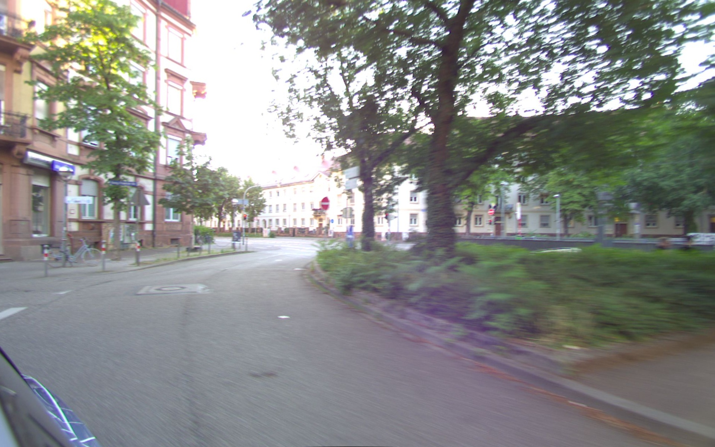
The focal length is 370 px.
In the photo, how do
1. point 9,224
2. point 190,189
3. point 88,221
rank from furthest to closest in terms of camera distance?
1. point 190,189
2. point 88,221
3. point 9,224

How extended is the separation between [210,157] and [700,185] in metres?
38.2

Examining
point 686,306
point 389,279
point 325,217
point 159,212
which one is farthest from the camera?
point 325,217

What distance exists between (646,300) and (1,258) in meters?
19.7

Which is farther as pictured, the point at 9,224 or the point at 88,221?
the point at 88,221

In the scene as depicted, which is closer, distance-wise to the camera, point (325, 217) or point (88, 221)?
point (88, 221)

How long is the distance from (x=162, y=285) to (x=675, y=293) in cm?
1051

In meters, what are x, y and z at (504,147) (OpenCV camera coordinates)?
(3.46, -1.65, 8.43)

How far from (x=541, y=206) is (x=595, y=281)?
50609 mm

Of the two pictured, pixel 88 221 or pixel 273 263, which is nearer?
pixel 273 263

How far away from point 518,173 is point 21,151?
17705 millimetres

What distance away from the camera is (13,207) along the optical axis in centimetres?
1468

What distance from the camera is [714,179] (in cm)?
3016

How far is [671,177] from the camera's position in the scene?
32.0 metres

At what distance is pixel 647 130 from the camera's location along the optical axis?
10352 mm

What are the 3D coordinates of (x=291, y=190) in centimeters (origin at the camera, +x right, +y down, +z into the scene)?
(-1217, -616, 7464)

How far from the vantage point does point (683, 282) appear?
18.8 ft

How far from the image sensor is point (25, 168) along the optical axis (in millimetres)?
15205

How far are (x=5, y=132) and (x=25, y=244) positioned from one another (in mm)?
4283

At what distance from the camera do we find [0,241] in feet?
47.0

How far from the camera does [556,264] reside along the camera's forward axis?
7330mm

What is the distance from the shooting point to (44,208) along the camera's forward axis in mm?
16926

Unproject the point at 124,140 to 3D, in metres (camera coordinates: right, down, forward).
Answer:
(-9.71, -3.41, 15.88)
